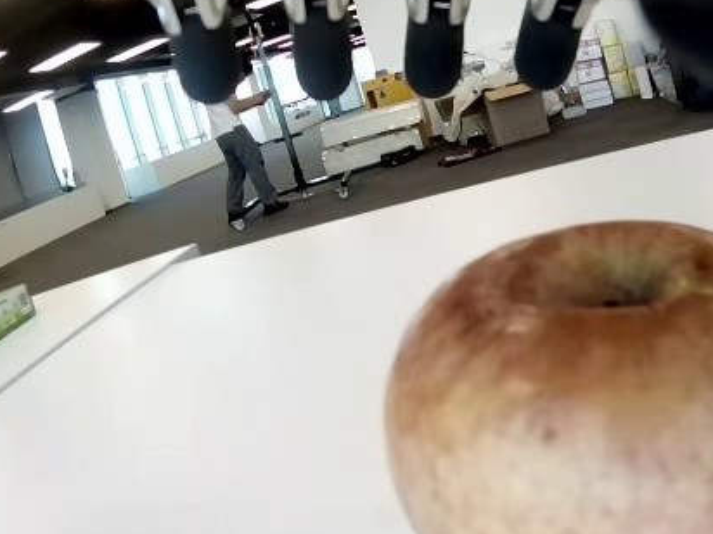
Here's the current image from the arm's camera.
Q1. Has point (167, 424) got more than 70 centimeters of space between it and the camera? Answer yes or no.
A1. no

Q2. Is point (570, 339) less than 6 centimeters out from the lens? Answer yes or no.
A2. no

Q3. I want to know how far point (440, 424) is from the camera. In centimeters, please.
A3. 9.8 centimeters

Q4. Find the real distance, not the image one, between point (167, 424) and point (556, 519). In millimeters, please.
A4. 236 millimeters

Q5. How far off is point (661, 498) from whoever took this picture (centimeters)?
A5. 7.8 centimeters

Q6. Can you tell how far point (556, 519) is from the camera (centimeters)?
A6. 8.4 centimeters

